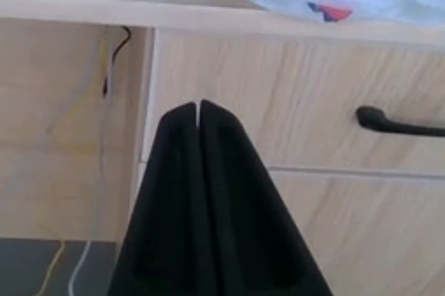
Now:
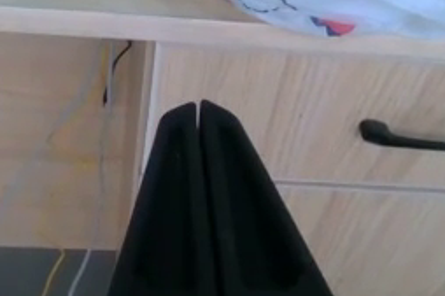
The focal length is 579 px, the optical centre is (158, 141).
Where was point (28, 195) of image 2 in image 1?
[29, 186]
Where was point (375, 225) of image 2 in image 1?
[372, 211]
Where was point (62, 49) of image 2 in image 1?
[62, 41]
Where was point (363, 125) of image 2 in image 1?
[360, 111]
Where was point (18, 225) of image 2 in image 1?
[18, 216]
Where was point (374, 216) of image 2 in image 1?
[370, 202]
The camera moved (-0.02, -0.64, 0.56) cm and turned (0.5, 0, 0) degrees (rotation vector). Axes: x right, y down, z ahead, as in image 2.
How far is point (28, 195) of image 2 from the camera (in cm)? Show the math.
Match in image 1: (29, 186)
Lens distortion: small
Corrected for the turn = (29, 186) rotated by (-0.5, 0, 0) degrees = (29, 191)
Parallax in y = 191 - 195 = -4 px, too small to triangulate
Depth by eye: about 116.2 cm
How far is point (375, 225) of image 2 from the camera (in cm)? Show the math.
Match in image 1: (372, 211)
Lens distortion: small
Corrected for the turn = (372, 211) rotated by (-0.5, 0, 0) degrees = (372, 216)
Parallax in y = 216 - 225 = -9 px, too small to triangulate
Depth by eye: about 50.8 cm
